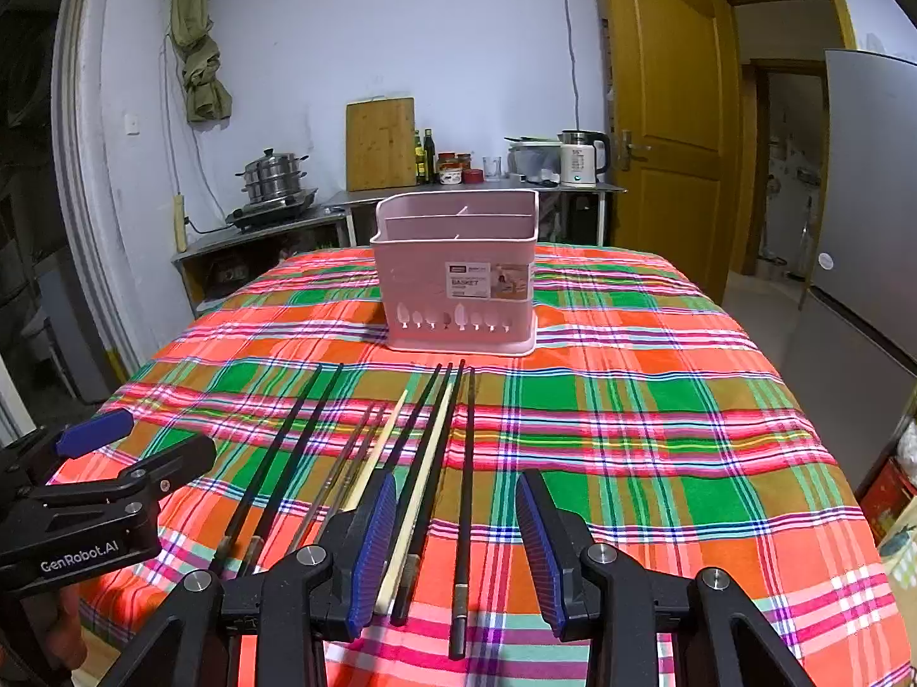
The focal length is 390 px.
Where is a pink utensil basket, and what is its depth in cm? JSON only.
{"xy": [453, 253], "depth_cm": 31.5}
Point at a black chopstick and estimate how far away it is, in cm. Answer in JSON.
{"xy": [460, 587], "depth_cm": 17.8}
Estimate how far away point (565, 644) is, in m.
0.145
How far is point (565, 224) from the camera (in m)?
1.749
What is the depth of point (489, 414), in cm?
28.9
